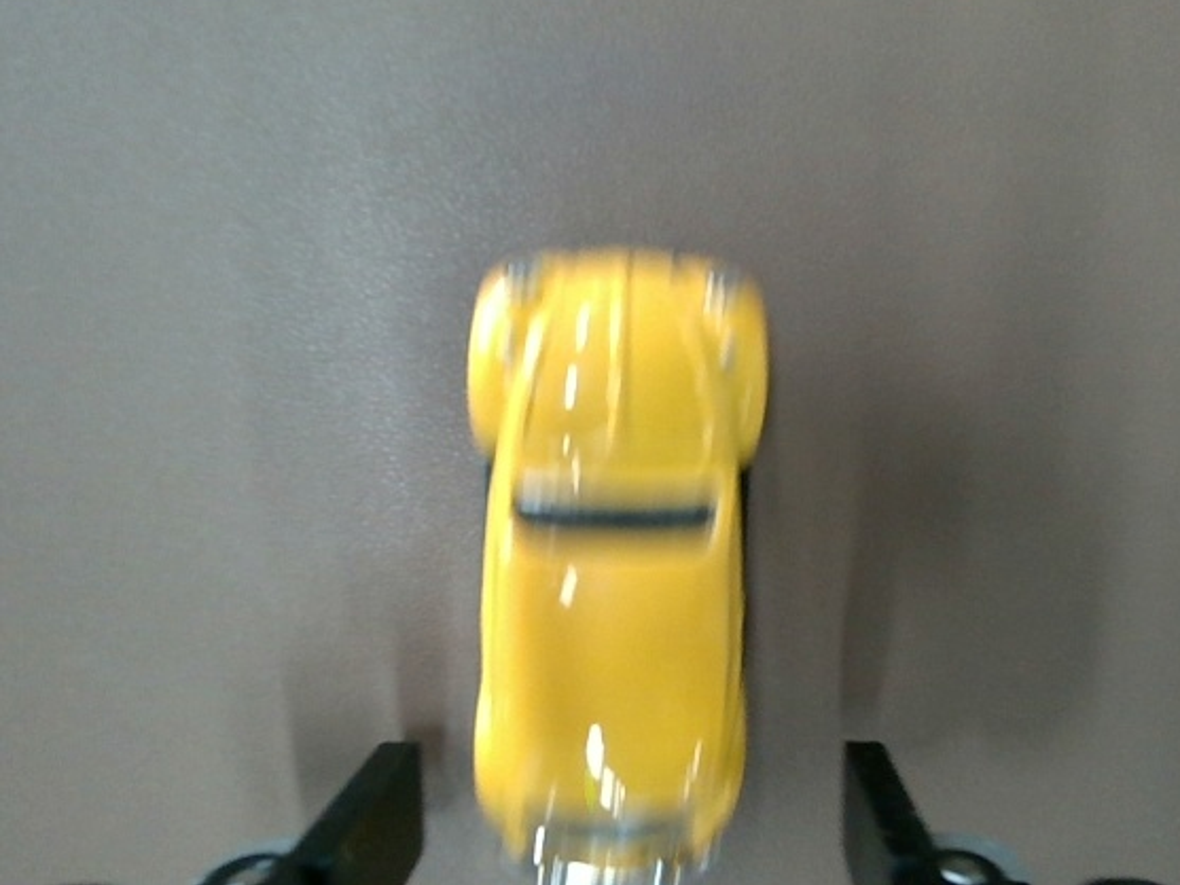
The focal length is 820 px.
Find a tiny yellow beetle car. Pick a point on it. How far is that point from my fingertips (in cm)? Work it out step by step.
Where the fingertips would meet: at (633, 766), depth ≈ 16.4 cm
Tiny yellow beetle car: at (619, 360), depth ≈ 11.8 cm
Forward = object depth - fingertip depth = 11.8 - 16.4 = -4.6 cm
Right of the fingertips ≈ 0.1 cm
Down from the fingertips ≈ -7.6 cm
Distance = √(forward² + right² + down²) = √((-4.6)² + 0.1² + (-7.6)²) = 8.9 cm
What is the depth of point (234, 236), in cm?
13.8
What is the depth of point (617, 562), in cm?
11.8
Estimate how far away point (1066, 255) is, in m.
0.149
